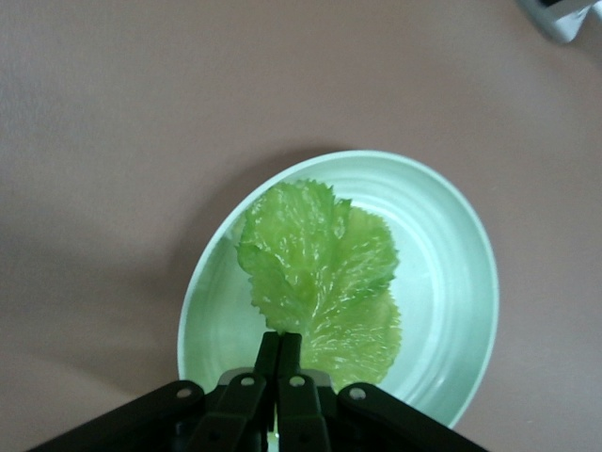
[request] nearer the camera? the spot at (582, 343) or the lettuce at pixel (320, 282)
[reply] lettuce at pixel (320, 282)
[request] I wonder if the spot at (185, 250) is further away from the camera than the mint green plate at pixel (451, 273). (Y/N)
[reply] N
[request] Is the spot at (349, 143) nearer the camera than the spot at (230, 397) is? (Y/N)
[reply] N
